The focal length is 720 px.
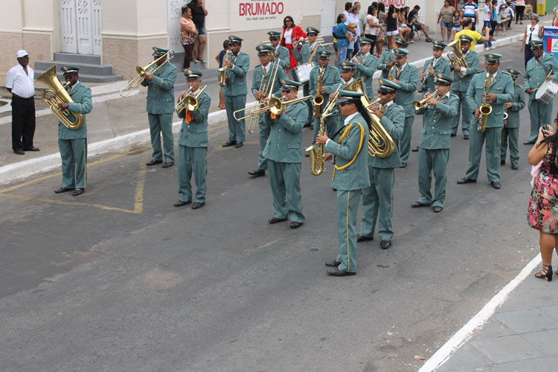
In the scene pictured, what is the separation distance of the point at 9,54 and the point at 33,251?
1394cm

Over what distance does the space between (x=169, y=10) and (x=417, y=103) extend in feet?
38.0

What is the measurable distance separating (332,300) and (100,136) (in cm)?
880

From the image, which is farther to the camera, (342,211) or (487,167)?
(487,167)

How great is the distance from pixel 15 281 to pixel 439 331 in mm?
4579

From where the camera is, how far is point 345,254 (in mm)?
8078

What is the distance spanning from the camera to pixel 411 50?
27.2m

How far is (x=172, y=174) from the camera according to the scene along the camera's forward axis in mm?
12438

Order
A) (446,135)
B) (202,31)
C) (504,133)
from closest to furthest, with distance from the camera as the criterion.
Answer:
(446,135)
(504,133)
(202,31)

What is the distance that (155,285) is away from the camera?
783cm

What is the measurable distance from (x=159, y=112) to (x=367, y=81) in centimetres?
448

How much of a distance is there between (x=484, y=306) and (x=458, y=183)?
5.05 metres

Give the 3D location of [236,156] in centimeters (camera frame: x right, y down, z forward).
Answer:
(-80, -55, 1362)

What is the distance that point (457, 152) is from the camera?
1393cm

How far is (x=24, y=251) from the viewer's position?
8938mm

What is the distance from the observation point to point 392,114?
9.30 m

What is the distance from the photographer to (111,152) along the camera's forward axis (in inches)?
558

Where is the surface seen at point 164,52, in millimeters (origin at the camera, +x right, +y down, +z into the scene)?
(-2029, -2357, 12789)

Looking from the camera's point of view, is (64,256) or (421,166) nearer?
(64,256)

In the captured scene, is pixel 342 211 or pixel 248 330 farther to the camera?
pixel 342 211

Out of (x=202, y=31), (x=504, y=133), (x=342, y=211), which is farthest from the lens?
(x=202, y=31)

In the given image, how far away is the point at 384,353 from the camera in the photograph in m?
6.37

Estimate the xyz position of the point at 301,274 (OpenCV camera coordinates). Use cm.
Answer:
(25, 100, 812)
